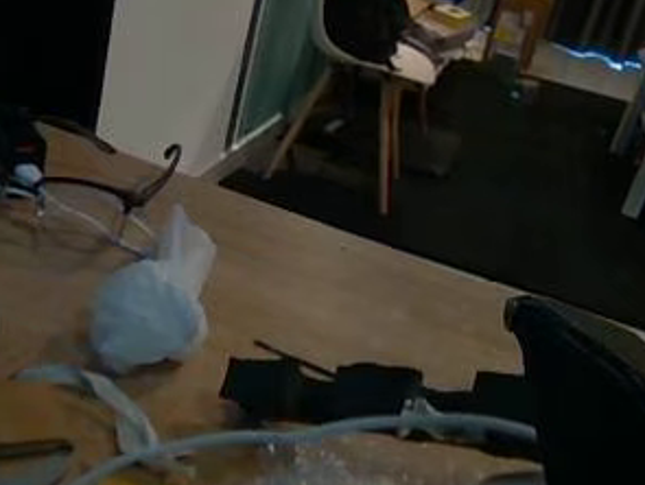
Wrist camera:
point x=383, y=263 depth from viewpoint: 573 mm
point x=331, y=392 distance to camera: 359 mm
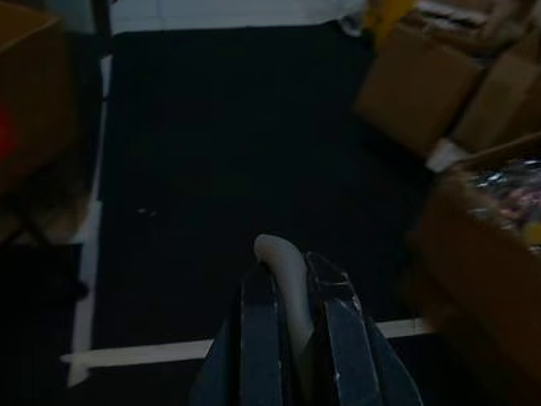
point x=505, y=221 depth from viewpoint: 783 mm
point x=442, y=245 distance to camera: 904 mm
